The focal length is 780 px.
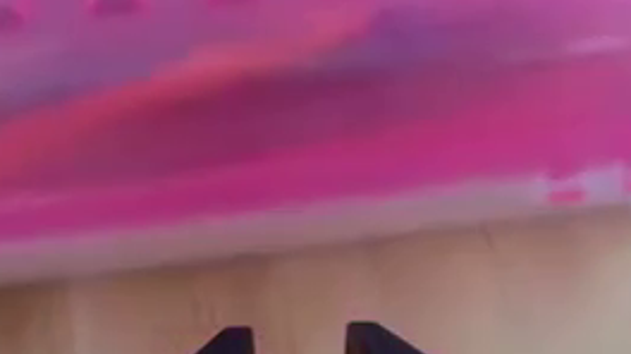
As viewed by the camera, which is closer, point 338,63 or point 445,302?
point 338,63

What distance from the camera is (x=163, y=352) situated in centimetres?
15.3

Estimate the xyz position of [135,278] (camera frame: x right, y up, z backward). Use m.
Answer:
(-0.038, -0.021, -0.160)

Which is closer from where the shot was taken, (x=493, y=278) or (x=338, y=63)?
(x=338, y=63)

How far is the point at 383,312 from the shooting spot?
162mm

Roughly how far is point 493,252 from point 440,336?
23 millimetres

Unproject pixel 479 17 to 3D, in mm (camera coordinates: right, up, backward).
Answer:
(25, 24, -126)

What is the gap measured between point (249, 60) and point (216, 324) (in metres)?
0.07

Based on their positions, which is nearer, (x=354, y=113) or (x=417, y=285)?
(x=354, y=113)

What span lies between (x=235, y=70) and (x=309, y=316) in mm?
65

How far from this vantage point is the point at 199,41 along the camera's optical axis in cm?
11.4

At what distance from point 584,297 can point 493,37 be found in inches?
2.74

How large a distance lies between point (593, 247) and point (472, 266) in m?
0.03

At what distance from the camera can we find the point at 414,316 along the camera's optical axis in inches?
6.39

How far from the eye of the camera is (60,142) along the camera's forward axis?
4.46 inches

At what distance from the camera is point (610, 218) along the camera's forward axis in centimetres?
17.9

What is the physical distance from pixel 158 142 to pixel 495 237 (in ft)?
0.29

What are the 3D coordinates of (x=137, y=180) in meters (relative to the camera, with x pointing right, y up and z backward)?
(-0.028, -0.001, -0.118)

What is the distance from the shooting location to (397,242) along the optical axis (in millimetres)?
171

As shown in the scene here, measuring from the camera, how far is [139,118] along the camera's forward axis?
0.11 meters

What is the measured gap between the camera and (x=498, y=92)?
128 millimetres
